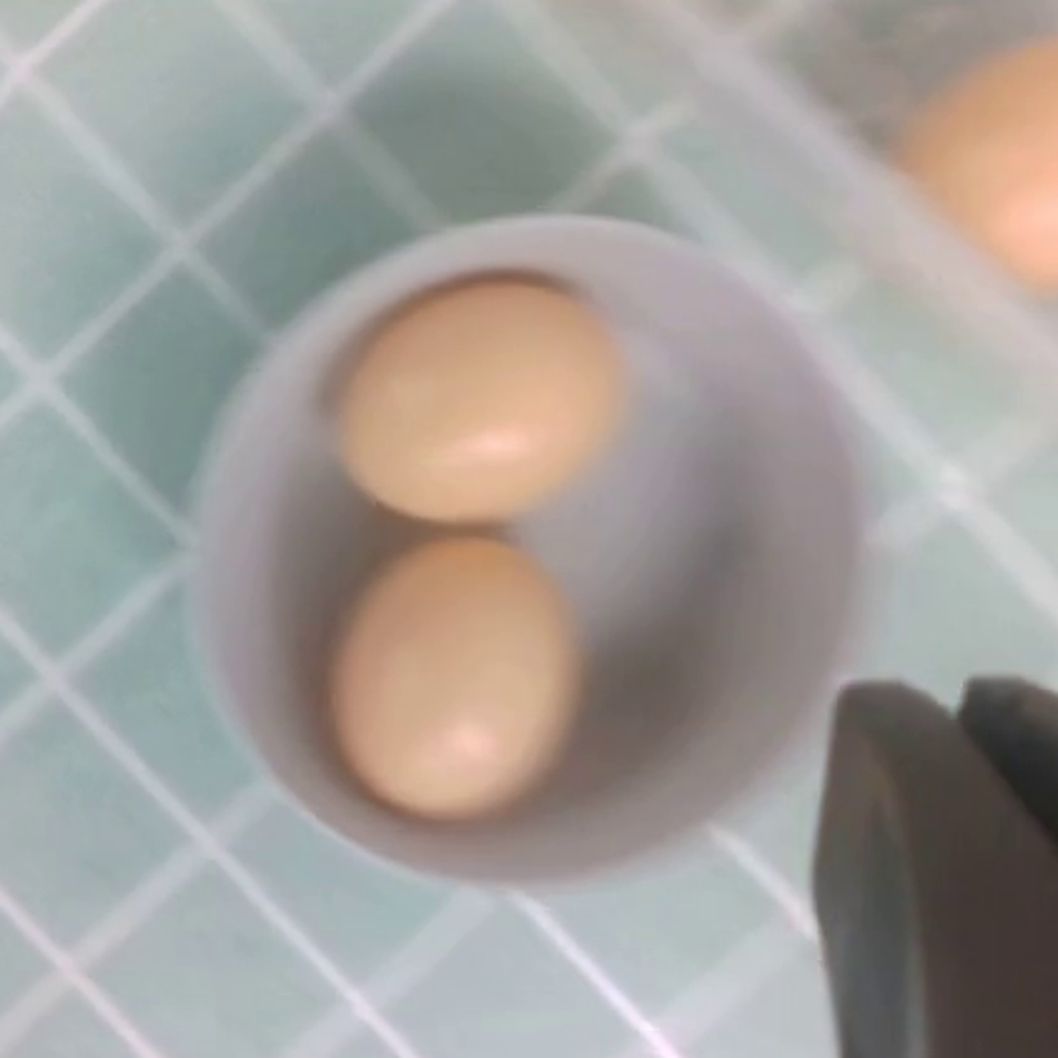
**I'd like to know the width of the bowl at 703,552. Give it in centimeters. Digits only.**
12.5

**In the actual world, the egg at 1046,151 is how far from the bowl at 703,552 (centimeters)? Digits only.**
9.7

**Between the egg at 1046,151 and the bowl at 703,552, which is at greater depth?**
bowl

